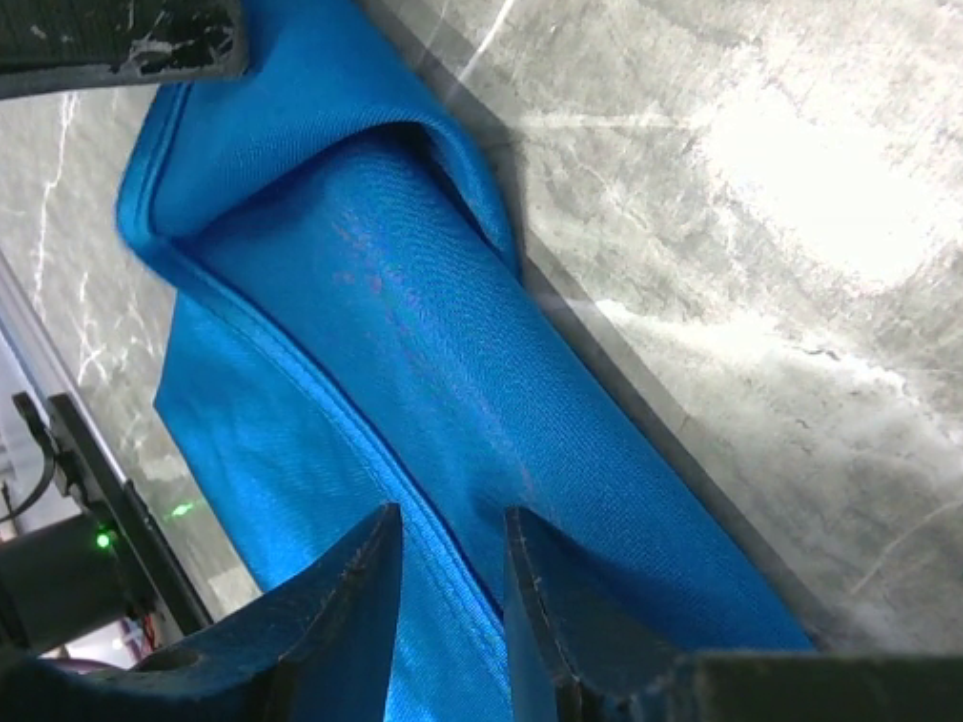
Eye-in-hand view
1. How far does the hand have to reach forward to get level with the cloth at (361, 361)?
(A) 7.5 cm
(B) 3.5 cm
B
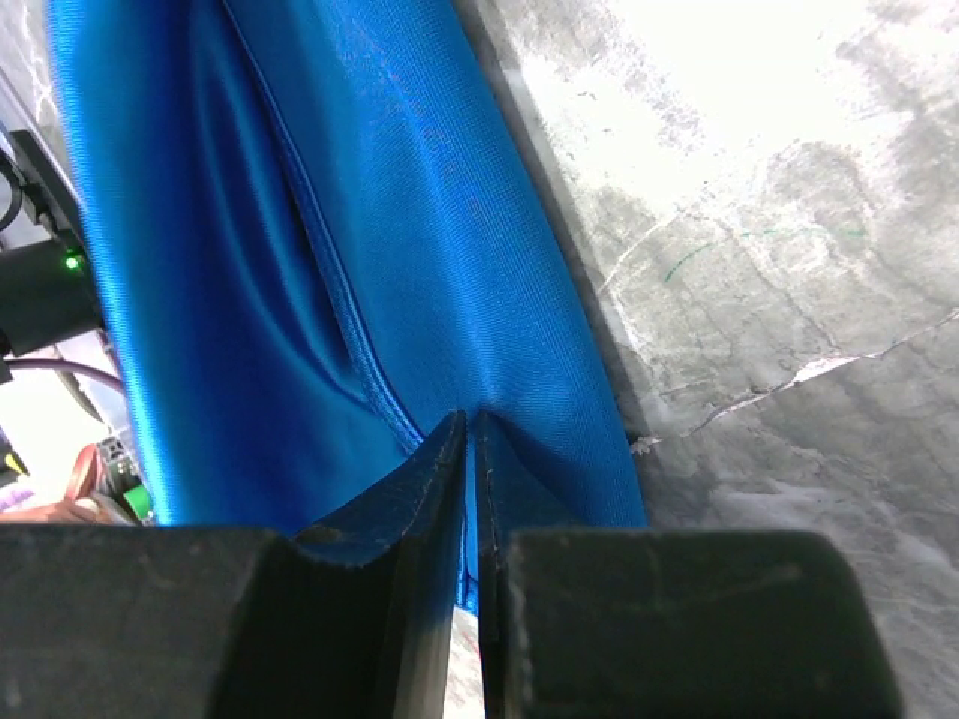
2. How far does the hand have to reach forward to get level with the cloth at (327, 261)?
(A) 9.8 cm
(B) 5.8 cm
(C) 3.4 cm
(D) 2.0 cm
C
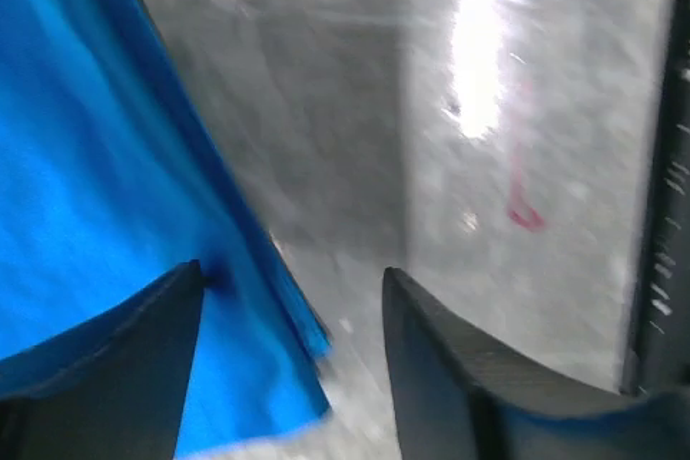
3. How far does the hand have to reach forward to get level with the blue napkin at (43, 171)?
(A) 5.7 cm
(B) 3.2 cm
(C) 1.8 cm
C
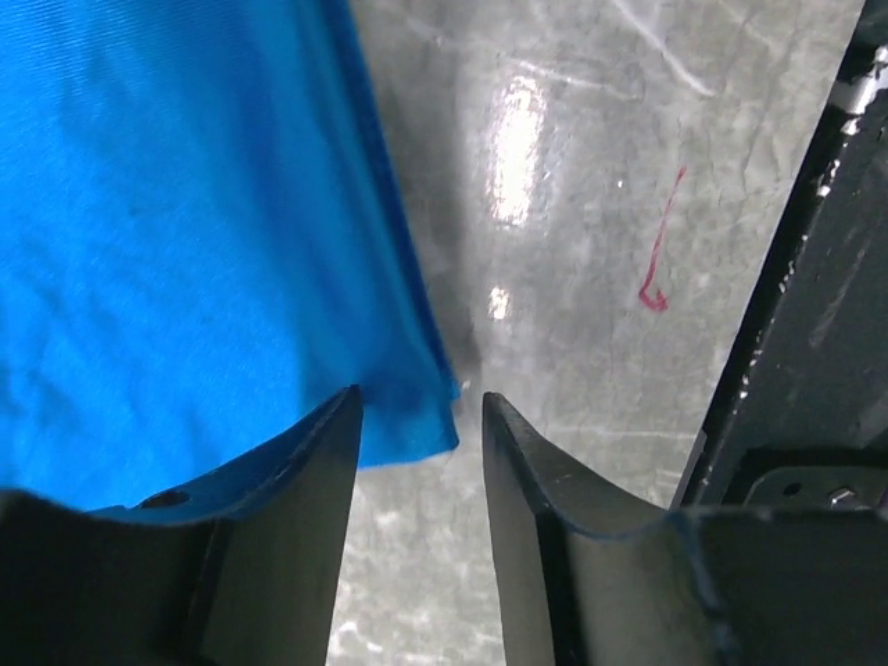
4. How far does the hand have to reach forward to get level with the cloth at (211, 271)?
1.8 cm
